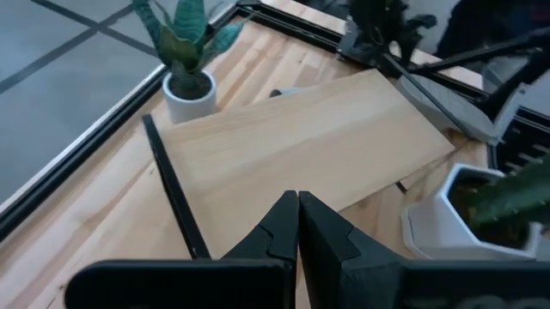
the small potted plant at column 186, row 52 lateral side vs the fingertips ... left
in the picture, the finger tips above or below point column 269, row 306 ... above
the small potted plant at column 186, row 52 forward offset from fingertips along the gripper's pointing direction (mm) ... 334
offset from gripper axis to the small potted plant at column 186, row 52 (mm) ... left 144 / up 60
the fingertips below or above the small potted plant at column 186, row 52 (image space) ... below
